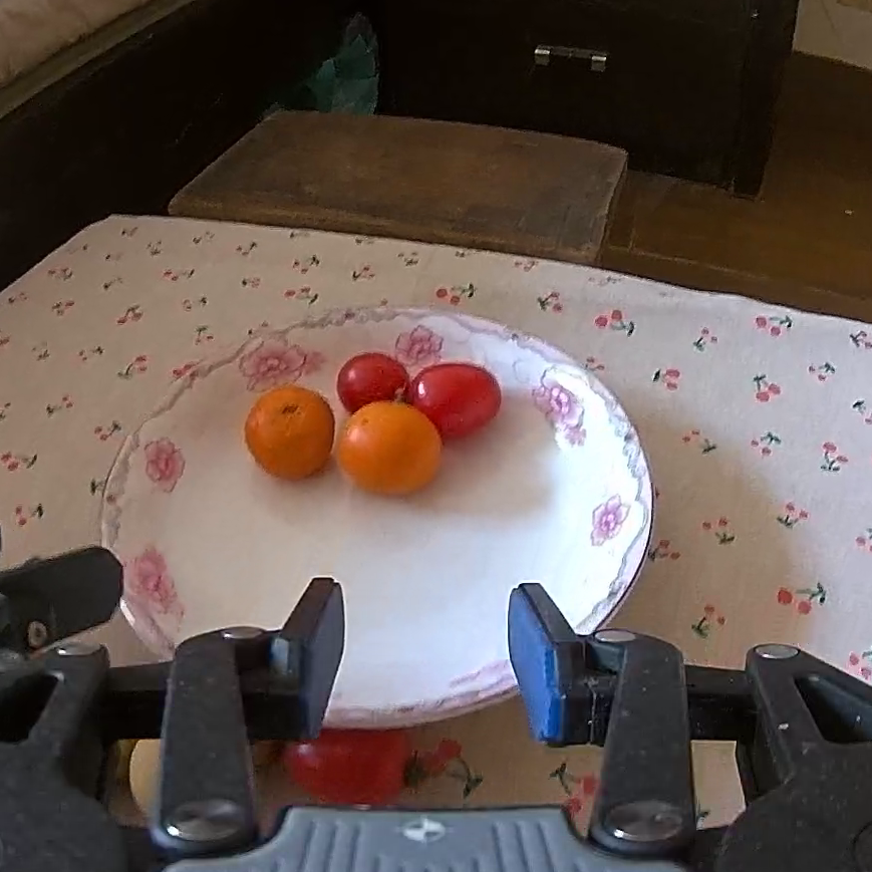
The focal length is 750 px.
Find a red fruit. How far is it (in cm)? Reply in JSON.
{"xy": [373, 377], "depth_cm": 28.7}
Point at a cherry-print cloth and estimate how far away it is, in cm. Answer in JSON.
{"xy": [864, 496], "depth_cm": 26.6}
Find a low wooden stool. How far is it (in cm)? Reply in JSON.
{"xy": [446, 183], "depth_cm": 45.1}
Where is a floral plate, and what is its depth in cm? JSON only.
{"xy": [546, 496], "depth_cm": 26.7}
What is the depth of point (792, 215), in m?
0.897
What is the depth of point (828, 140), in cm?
106.1
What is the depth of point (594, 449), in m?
0.266
